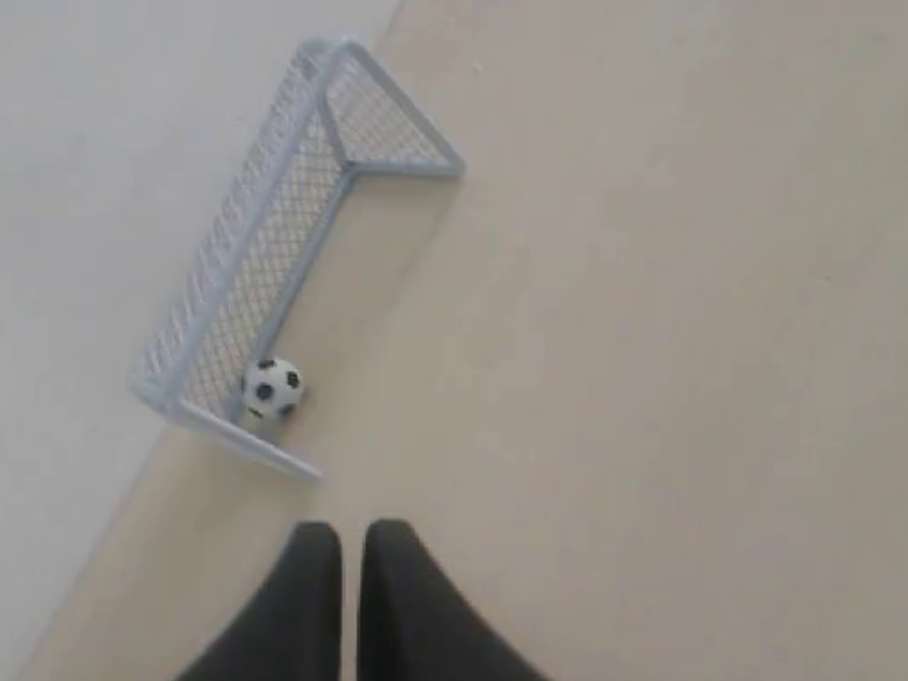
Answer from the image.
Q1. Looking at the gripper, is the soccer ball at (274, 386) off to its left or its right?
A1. Left.

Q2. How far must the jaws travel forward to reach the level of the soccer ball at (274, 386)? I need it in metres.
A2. 0.380 m.

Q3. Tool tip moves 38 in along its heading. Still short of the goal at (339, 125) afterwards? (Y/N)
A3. N.

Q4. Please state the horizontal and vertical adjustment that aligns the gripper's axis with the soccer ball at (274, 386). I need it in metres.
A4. Left: 0.047 m, down: 0.105 m.

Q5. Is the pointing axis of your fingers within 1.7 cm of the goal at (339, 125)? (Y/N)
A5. N.

